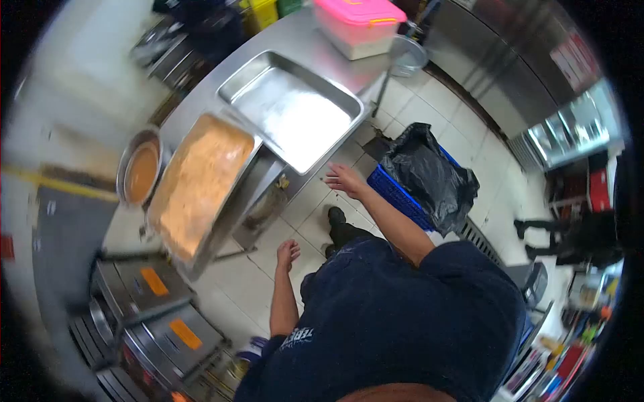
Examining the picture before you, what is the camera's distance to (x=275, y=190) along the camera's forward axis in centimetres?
127.6

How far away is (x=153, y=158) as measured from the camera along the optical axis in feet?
2.151

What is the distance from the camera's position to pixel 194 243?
650 millimetres

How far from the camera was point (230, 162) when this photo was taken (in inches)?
27.02

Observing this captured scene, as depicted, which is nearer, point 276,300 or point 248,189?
point 276,300

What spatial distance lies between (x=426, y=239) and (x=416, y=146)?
35.06 inches

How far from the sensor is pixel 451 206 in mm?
1002

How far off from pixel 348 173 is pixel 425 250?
0.950ft

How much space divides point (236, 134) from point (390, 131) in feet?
3.975

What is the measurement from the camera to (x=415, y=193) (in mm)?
1058

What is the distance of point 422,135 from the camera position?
3.599 feet

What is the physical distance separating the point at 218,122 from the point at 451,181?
1.236 meters

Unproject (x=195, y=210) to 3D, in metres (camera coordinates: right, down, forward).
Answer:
(-0.445, 0.029, 0.687)

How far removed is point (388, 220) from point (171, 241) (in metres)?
0.778

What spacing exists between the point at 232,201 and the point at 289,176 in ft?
2.091

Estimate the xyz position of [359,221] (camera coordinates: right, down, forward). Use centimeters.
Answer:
(31.0, 12.8, 140.4)

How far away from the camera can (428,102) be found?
1461mm

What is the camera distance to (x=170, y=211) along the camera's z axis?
705 millimetres

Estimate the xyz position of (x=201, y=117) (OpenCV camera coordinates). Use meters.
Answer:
(-0.452, -0.342, 0.692)
